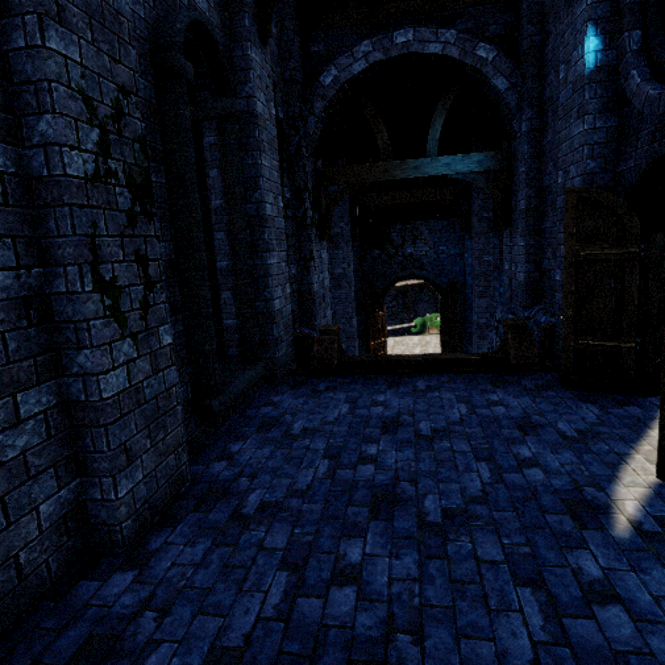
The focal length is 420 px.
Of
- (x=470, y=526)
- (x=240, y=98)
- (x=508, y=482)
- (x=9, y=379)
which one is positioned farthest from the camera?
(x=240, y=98)

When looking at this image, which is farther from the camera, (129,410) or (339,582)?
(129,410)

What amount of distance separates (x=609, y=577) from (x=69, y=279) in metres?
3.88

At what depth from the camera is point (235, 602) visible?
265cm

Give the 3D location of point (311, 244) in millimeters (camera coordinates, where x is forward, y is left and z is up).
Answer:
(9292, 466, 1979)

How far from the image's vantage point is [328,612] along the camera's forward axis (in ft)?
8.28

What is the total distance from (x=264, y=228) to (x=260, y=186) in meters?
0.62

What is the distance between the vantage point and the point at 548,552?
9.37 ft

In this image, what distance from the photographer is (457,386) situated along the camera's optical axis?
6.13 metres

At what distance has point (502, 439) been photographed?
4456mm

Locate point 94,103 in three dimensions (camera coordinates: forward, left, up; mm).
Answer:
(2864, 1644, 1587)

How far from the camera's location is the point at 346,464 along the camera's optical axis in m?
4.18

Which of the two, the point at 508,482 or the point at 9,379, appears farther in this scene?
the point at 508,482

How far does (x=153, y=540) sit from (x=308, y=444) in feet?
5.91

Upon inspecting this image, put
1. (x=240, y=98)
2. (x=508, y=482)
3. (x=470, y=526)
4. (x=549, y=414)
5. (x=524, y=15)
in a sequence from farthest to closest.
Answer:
1. (x=524, y=15)
2. (x=240, y=98)
3. (x=549, y=414)
4. (x=508, y=482)
5. (x=470, y=526)

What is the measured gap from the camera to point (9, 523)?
101 inches

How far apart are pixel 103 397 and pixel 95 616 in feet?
4.31

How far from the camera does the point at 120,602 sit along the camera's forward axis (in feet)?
8.91

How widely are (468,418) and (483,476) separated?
4.21ft

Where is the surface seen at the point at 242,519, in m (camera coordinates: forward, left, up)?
(3.44, 0.72, -1.49)

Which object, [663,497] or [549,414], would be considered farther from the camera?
[549,414]

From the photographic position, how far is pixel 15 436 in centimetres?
260

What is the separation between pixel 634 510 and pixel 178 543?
3426mm
